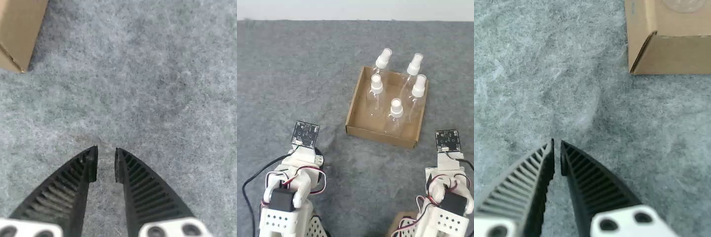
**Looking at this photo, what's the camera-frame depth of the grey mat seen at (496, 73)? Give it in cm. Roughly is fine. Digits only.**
16

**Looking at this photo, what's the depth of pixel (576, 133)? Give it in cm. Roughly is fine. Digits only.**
15

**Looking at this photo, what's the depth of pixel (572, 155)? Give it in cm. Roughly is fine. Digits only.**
12

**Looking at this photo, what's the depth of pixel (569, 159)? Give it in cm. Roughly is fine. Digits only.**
11

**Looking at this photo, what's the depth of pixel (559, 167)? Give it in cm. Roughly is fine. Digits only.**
14

